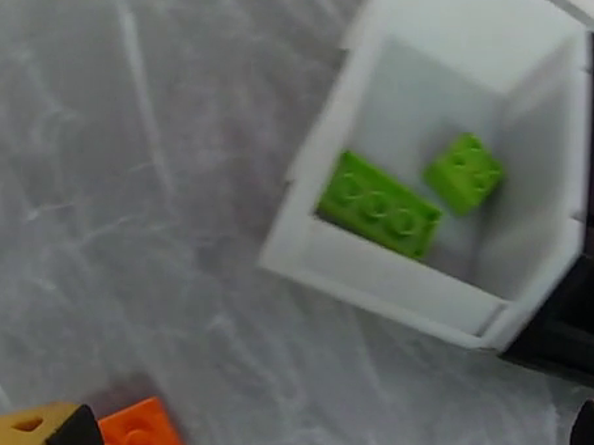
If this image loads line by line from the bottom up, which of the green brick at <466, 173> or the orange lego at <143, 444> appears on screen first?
The orange lego

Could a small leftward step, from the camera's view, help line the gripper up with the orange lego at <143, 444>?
Yes

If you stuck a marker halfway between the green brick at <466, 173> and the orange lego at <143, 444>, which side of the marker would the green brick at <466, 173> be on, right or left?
Right

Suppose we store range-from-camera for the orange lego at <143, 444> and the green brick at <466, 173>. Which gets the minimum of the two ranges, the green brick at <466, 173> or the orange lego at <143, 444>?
The orange lego

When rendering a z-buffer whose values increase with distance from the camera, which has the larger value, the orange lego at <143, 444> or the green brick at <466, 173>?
The green brick

